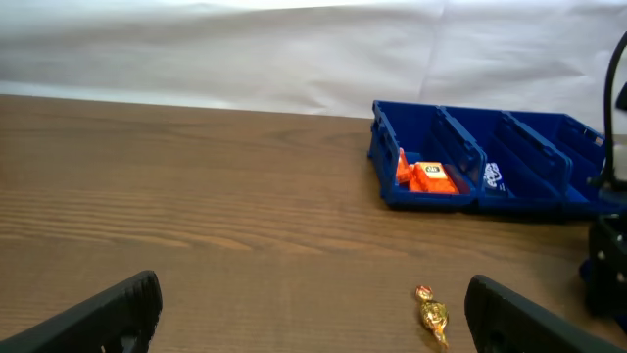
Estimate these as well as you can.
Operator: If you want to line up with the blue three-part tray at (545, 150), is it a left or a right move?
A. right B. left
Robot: A.
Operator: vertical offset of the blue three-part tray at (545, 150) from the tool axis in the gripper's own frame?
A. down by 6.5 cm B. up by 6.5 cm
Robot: A.
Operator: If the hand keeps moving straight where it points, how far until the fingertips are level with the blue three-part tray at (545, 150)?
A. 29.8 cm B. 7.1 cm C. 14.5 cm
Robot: A.
